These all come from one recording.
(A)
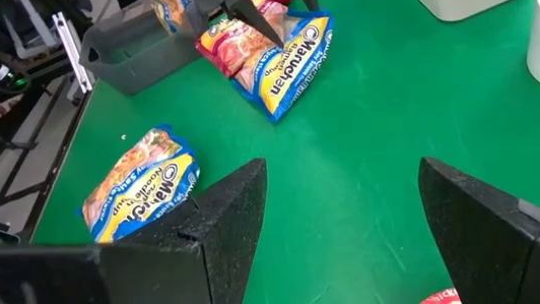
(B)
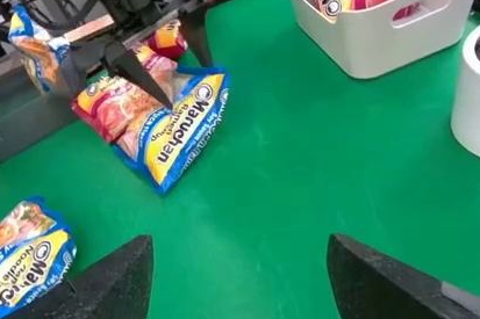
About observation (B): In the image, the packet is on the left.
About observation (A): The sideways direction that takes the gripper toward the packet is left.
